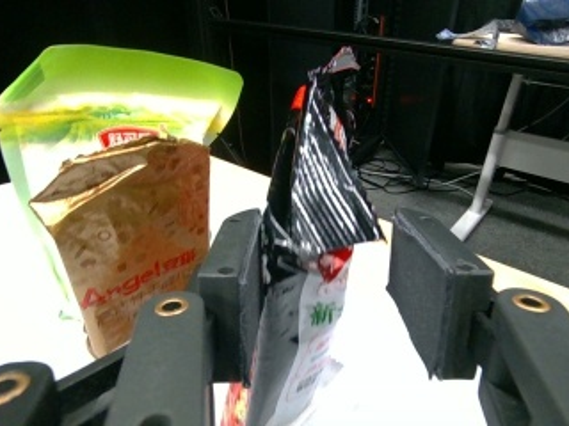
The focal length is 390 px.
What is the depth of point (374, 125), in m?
2.005
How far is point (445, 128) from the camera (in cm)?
185.9
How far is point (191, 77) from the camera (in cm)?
27.6
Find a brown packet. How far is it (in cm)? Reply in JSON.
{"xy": [121, 208], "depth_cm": 17.9}
